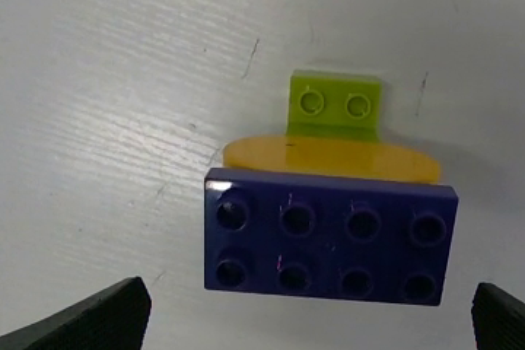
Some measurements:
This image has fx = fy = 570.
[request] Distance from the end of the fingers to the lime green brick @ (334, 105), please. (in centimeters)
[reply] 7.8 cm.
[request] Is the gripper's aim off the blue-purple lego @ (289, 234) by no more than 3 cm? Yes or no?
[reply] Yes.
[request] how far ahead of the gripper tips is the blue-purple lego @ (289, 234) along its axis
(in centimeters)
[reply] 0.5 cm.
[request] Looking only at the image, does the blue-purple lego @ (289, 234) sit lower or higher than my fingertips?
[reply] Higher.
